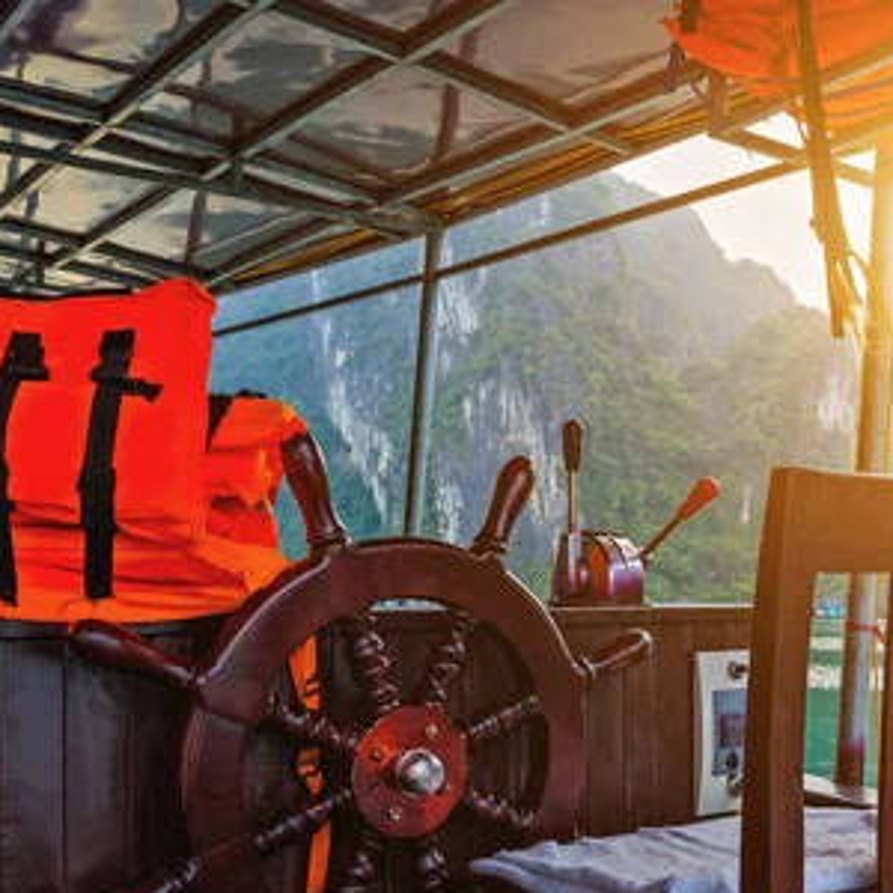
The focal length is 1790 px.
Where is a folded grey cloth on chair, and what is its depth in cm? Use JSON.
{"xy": [706, 864], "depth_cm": 156.7}
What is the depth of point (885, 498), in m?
1.469
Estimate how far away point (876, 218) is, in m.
2.824
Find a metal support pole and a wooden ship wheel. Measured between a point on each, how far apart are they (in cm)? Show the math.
Metal support pole: pixel (870, 462), depth: about 271.4 cm
Wooden ship wheel: pixel (355, 757), depth: about 176.8 cm
Difference across the image: about 75.5 cm
Depth difference = 271.4 - 176.8 = 94.6 cm
Total distance = sqrt(difference across the image^2 + depth difference^2) = sqrt(75.5^2 + 94.6^2) = 121.0 cm
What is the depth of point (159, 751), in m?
1.740
